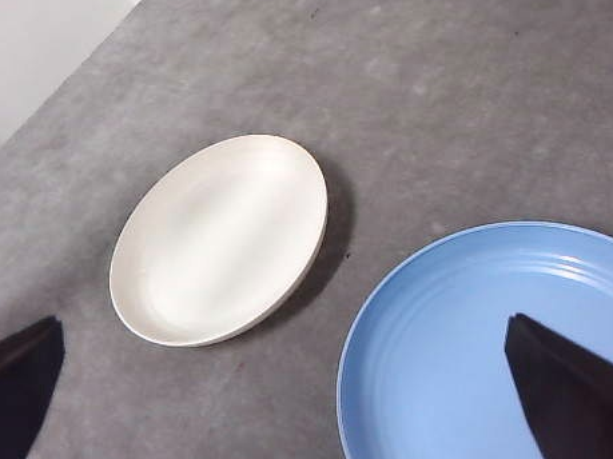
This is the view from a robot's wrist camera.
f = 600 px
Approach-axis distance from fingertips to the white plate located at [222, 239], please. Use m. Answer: 0.343 m
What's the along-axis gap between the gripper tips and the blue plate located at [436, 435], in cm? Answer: 15.8 cm
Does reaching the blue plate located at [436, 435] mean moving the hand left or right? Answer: right
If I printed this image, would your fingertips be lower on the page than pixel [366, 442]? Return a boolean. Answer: false
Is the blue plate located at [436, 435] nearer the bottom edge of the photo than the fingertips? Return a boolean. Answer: true
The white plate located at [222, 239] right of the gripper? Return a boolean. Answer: false
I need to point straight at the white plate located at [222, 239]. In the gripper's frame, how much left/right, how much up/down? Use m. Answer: 0.051 m to the left, then 0.145 m down
